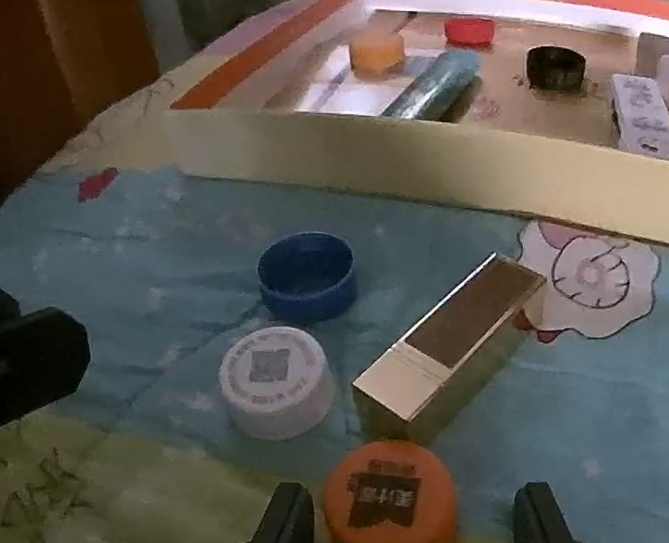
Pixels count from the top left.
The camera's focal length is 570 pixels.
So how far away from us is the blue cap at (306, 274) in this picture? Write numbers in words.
seven inches
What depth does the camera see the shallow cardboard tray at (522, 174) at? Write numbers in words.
seven inches
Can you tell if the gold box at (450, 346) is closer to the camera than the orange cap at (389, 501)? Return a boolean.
false
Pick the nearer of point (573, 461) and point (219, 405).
point (573, 461)
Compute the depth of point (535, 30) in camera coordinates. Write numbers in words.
thirteen inches
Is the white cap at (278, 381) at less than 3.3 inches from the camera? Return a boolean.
false
